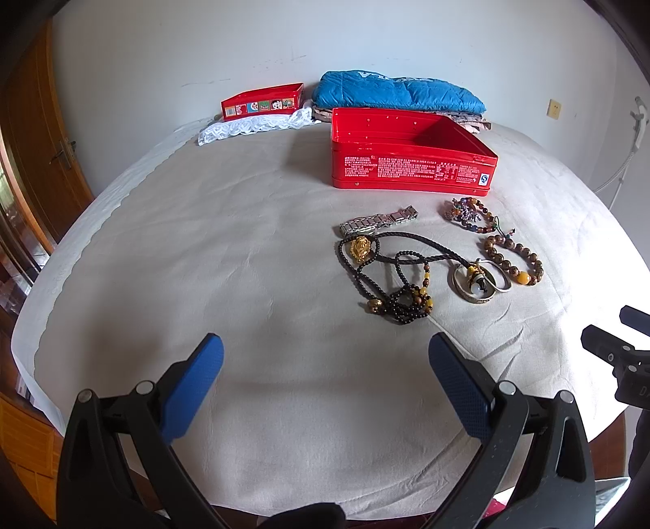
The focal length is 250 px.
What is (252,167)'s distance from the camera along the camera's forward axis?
1.304 ft

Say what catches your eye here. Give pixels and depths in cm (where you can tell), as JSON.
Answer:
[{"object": "wooden door", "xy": [37, 134]}, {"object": "gold pendant", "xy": [361, 250], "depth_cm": 24.4}, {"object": "open red tin box", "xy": [410, 163], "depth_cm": 29.6}, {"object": "multicolour bead bracelet", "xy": [469, 214]}, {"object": "red tin lid", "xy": [262, 102], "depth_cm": 56.3}, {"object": "metal watch band", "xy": [378, 223]}]

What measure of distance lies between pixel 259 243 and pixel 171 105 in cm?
96.8

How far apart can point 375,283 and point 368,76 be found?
2.142 feet

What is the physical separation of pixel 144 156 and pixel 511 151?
109.7cm

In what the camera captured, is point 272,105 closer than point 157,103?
Yes

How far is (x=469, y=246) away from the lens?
0.816 ft

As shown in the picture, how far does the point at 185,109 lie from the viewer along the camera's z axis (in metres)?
0.74

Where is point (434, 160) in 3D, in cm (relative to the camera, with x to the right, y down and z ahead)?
(14.4, -14.3, 28.9)

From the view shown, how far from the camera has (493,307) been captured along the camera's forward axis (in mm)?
195

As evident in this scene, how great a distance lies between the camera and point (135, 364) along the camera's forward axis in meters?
0.17

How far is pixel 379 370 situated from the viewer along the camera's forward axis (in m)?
0.17

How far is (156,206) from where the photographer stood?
343 mm

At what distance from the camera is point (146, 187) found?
15.94 inches

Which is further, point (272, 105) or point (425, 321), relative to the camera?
point (272, 105)

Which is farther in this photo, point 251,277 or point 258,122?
point 258,122

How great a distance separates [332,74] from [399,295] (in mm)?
682

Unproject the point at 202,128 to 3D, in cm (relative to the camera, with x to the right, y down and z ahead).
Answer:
(-42.5, -47.9, 68.7)
